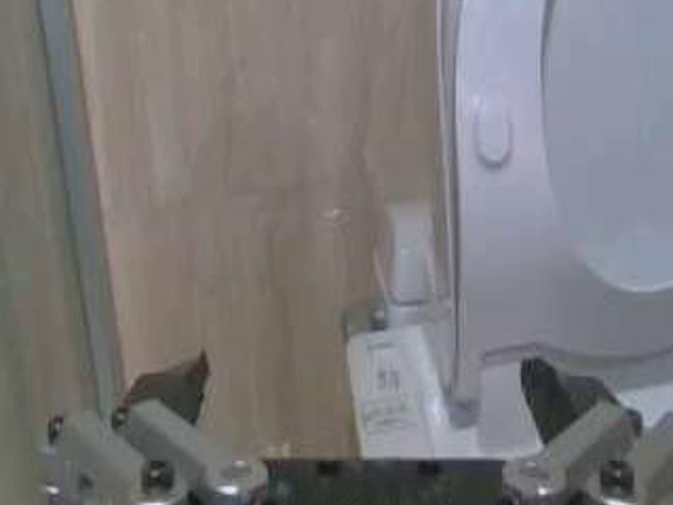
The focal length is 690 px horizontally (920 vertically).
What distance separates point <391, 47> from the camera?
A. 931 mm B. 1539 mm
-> A
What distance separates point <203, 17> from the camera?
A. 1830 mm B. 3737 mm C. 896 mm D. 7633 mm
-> C
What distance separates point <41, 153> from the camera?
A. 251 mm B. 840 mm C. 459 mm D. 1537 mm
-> B
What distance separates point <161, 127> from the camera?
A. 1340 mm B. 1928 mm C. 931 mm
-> C
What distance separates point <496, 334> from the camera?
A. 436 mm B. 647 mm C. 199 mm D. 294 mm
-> B
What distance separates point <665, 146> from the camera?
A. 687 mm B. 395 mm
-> A
